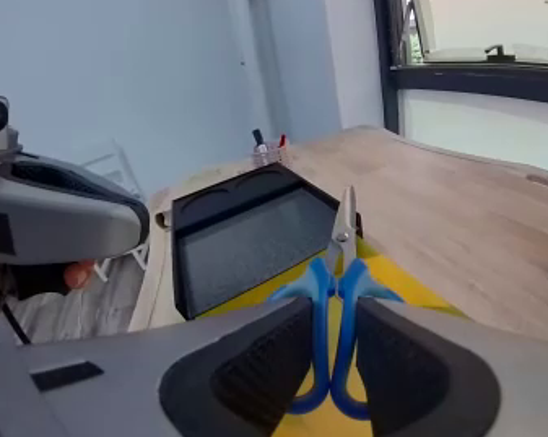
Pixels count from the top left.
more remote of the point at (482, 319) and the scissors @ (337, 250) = point at (482, 319)
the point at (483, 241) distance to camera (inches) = 10
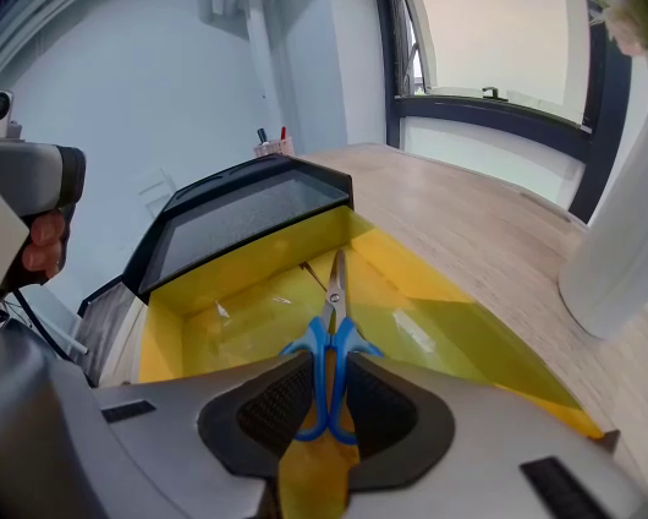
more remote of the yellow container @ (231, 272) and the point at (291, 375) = yellow container @ (231, 272)
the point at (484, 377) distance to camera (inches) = 3
